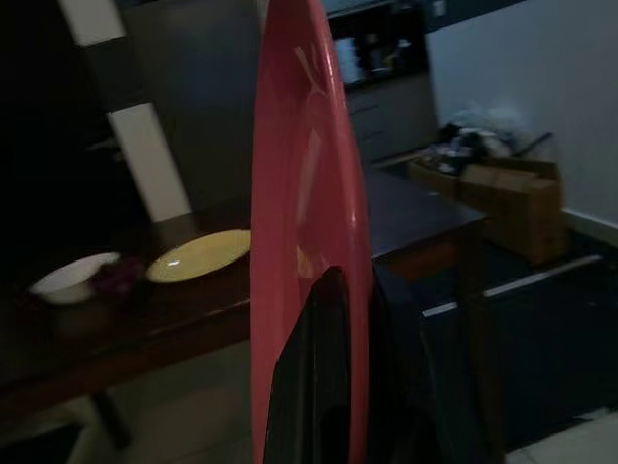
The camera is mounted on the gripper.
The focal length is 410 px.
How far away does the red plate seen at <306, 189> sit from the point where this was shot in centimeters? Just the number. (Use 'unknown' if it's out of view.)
16.4
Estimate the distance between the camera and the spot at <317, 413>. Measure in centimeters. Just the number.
6.5
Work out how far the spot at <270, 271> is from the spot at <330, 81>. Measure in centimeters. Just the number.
13.7
